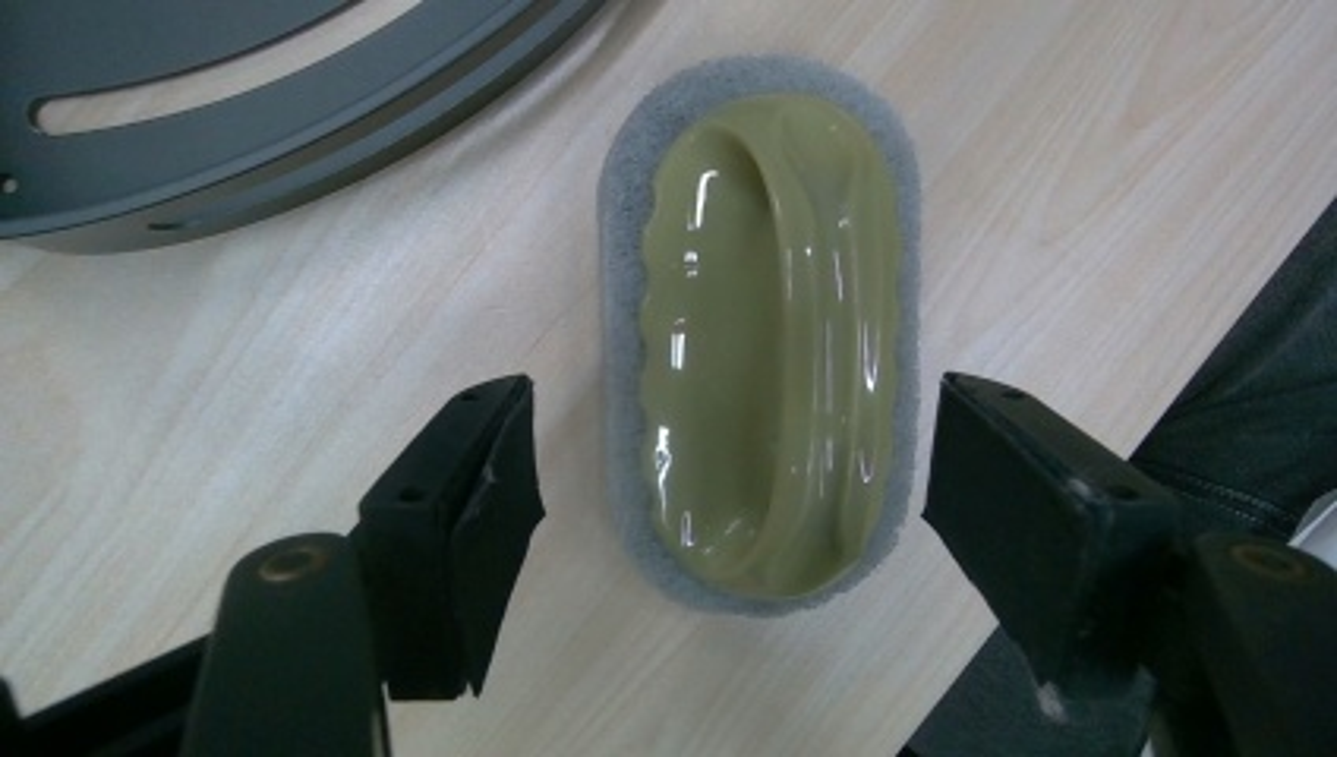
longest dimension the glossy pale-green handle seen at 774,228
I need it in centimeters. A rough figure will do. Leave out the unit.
11
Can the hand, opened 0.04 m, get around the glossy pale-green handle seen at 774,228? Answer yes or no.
no
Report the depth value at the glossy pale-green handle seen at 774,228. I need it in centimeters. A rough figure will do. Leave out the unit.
14
